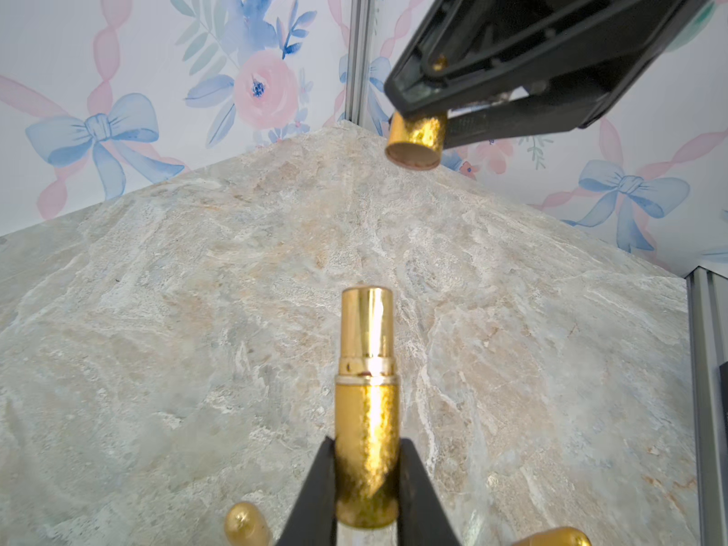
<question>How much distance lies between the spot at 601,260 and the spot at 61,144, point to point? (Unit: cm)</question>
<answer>75.8cm.</answer>
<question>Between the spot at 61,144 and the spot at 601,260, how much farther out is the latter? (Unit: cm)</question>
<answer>8.6cm.</answer>
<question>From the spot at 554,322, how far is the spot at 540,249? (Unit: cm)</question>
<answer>13.9cm.</answer>
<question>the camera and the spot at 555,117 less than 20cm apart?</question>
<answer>Yes.</answer>
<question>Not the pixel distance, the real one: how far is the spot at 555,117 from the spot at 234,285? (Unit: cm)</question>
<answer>33.3cm.</answer>
